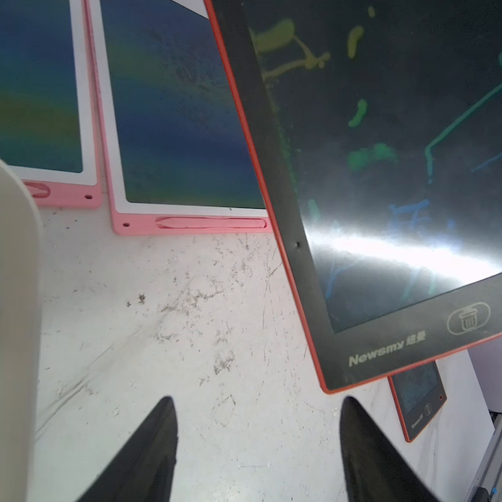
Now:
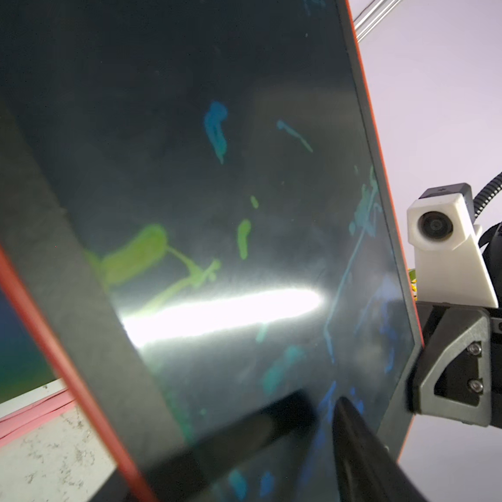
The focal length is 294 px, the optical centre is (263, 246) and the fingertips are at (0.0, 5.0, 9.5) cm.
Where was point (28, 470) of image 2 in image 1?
[214, 257]
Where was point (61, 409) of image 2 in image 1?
[237, 229]
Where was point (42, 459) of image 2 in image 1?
[222, 255]
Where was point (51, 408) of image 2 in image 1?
[231, 225]
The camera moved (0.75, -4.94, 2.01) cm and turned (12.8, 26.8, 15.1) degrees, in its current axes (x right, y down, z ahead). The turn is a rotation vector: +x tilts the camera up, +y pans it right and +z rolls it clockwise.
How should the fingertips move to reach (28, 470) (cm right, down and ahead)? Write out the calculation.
Match in image 1: (214, 257)
Lens distortion: small, but non-square pixels can throw off triangulation
Depth: about 20.0 cm
Right of the camera: about -16.1 cm
Down from the camera: about 14.4 cm
Offset = (right, down, depth) - fingertips = (-16.1, 14.4, 20.0) - (0.0, 5.0, 9.5) = (-16.1, 9.4, 10.5) cm
Would closing now pinch that exact spot? no
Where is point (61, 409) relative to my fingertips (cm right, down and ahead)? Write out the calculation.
Match in image 1: (237, 229)
Lens distortion: small, but non-square pixels can throw off triangulation
Depth: about 23.3 cm
Right of the camera: about -16.1 cm
Down from the camera: about 12.1 cm
Offset = (right, down, depth) - fingertips = (-16.1, 12.1, 23.3) - (0.0, 5.0, 9.5) = (-16.1, 7.1, 13.8) cm
Would closing now pinch that exact spot? no
